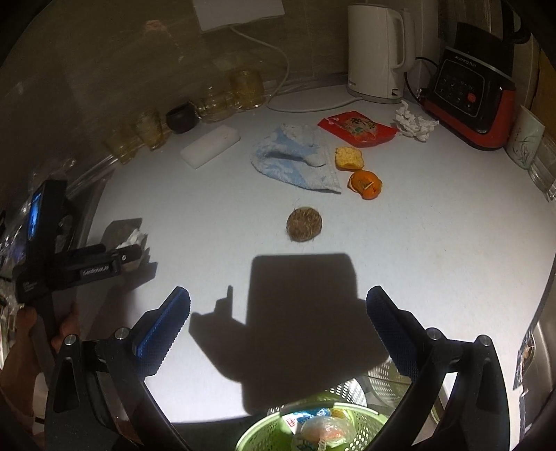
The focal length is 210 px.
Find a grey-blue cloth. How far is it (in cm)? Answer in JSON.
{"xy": [294, 155], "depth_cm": 27.5}
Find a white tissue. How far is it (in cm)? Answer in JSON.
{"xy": [410, 127], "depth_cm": 28.6}
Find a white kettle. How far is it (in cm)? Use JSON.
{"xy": [373, 63], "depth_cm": 33.0}
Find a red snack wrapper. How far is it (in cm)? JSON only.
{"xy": [354, 127], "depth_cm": 31.6}
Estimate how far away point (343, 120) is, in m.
0.334
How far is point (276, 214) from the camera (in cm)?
24.3
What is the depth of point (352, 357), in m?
0.143
